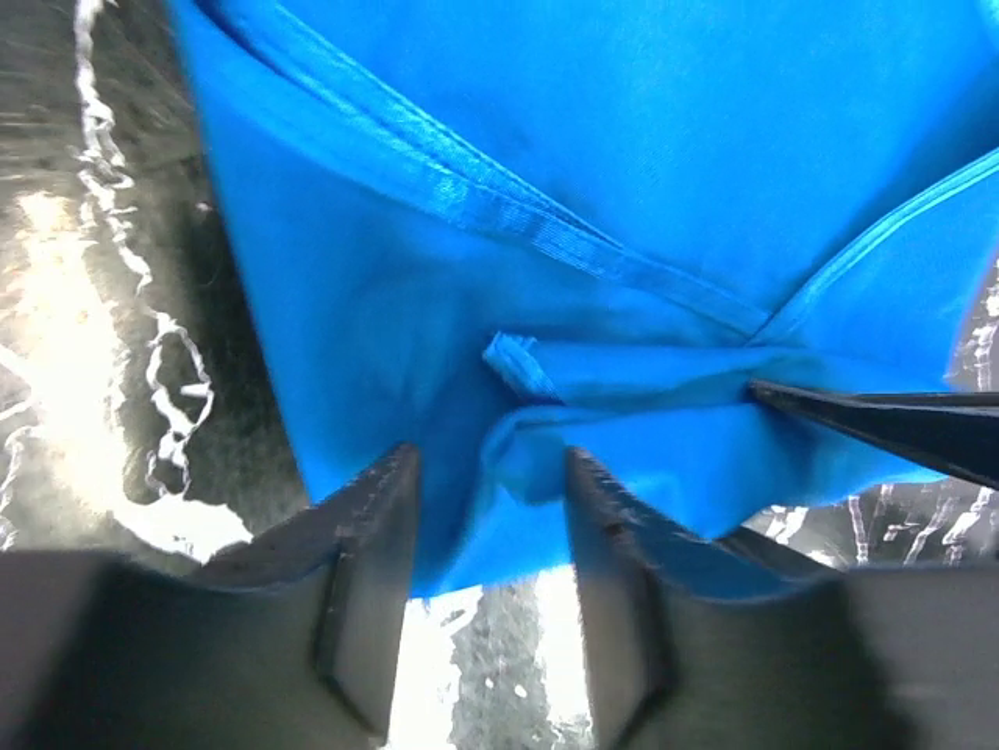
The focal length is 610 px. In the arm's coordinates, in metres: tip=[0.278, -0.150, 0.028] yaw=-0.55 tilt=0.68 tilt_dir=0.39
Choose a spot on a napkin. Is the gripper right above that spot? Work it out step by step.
Napkin: pixel (625, 157)
Going straight down, the gripper lands at: (493, 459)
Gap right in the picture ≈ 0.043 m
Gap up in the picture ≈ 0.071 m
Picture right, in the arm's axes = (cos(yaw), sin(yaw)) = (cos(-0.55), sin(-0.55)) = (0.853, -0.523)
Picture up, in the arm's axes = (-sin(yaw), cos(yaw)) = (0.523, 0.853)
Move = gap right × picture right + gap up × picture up = 0.043 × (0.853, -0.523) + 0.071 × (0.523, 0.853) = (0.074, 0.038) m
Goal = tip + move = (0.278, -0.150) + (0.074, 0.038) = (0.352, -0.112) m
Length of the move = √(0.074² + 0.038²) = 0.083 m
Lined up (within 0.02 m)? 0.083 ≥ 0.02, so no
